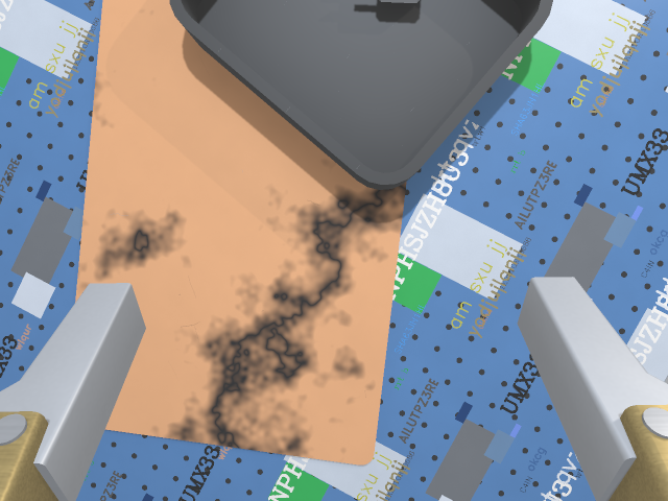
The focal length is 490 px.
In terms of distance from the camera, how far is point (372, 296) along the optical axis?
0.363 m

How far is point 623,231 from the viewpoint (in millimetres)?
356

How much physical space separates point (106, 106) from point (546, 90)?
32.3 cm

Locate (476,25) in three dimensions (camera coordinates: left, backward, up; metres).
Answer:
(-0.101, -0.350, 0.159)

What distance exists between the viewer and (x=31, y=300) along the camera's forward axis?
0.376 metres

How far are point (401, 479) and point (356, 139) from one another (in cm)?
25.5

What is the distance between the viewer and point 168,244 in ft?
1.207

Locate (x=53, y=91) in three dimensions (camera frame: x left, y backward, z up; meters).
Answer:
(0.214, -0.369, 0.121)

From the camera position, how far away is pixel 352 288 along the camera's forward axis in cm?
36.3

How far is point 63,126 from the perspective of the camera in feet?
1.214

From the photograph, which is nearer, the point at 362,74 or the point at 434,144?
the point at 434,144

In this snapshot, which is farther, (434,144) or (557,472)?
(557,472)

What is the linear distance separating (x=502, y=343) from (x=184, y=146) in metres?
0.277

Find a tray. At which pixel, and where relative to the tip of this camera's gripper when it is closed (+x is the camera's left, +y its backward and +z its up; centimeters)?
(366, 68), offset (-2.4, -25.5, 14.2)

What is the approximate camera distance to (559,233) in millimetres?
358

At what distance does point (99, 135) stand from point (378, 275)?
0.770ft

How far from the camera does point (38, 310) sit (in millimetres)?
376
